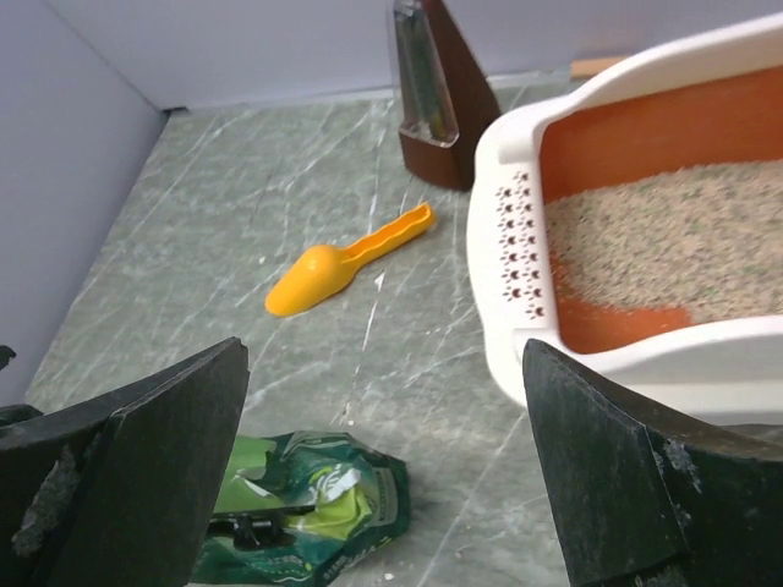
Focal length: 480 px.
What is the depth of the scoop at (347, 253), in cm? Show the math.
Real span: about 22.3 cm
Opposite edges: (267, 307), (422, 204)
Span in pixels = sqrt((422 - 267)^2 + (307 - 204)^2) = 186 px
Depth = focal length * real span / span in pixels = 480 * 22.3 / 186 = 57.5 cm
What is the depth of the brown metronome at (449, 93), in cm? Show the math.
Real span: about 9.8 cm
Opposite edges: (402, 97), (491, 91)
Span in pixels = sqrt((491 - 402)^2 + (97 - 91)^2) = 89 px
Depth = focal length * real span / span in pixels = 480 * 9.8 / 89 = 52.9 cm
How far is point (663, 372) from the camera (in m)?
0.295
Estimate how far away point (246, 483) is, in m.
0.319
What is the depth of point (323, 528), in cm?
28.4
